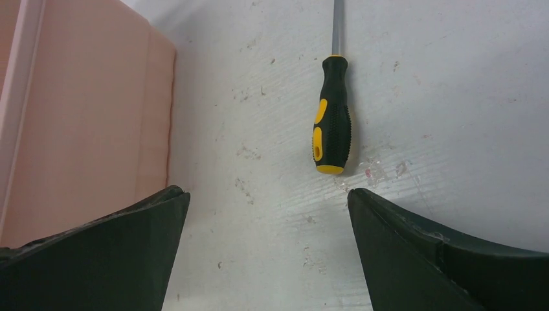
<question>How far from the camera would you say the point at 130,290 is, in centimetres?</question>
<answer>9.1</answer>
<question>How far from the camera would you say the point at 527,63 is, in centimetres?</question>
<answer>14.5</answer>
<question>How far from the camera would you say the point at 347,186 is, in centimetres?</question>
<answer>18.8</answer>
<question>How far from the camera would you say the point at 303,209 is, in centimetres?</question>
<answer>20.3</answer>
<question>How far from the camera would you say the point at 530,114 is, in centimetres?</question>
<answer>14.1</answer>
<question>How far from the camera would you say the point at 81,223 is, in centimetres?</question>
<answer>20.9</answer>
